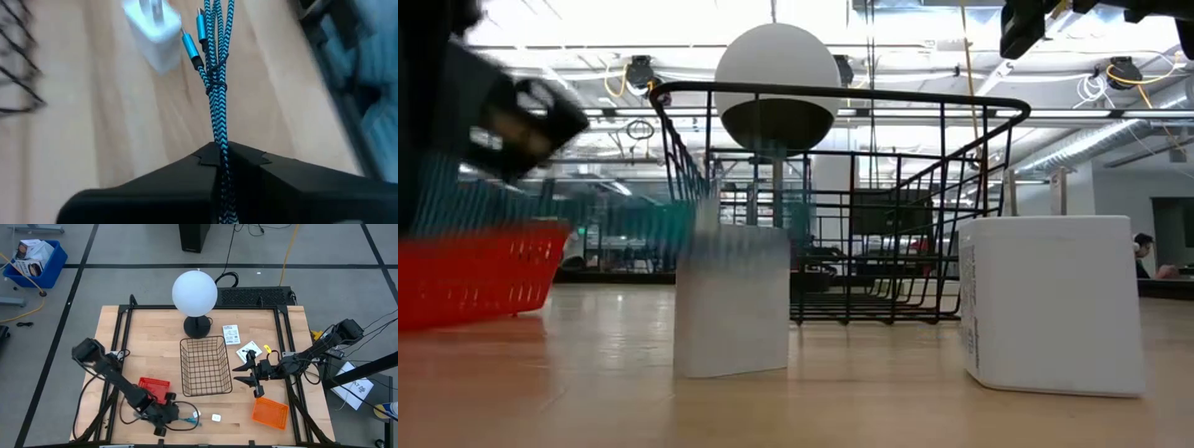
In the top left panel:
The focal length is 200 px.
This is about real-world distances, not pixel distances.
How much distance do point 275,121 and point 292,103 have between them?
2.3cm

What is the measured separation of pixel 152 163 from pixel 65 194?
0.186 ft

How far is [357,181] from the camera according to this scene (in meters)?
0.047

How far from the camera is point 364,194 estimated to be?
0.127 feet

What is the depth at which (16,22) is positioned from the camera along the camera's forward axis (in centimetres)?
15.8

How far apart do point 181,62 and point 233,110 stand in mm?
56

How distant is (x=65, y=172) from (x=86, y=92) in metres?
0.058

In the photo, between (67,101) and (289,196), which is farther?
(67,101)

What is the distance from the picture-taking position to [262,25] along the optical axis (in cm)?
17.9

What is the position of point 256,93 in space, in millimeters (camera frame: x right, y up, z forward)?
(45, 17, 160)

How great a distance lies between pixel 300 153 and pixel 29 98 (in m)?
0.201

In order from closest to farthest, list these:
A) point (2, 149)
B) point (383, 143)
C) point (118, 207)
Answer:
point (118, 207), point (2, 149), point (383, 143)

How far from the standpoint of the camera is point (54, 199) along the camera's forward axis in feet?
0.413

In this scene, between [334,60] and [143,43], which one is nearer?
[143,43]

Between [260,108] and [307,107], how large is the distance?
39mm

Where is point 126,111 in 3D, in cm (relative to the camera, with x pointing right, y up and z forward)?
(-5.4, 0.2, 14.6)

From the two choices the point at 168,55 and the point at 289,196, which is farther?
the point at 168,55

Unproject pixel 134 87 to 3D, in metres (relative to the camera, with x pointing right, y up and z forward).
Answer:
(-0.050, 0.020, 0.152)

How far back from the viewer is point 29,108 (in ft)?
0.461

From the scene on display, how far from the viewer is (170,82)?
15.6 cm

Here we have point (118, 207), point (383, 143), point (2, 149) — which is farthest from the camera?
point (383, 143)

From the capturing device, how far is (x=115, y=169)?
0.134 metres

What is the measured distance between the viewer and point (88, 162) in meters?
0.134
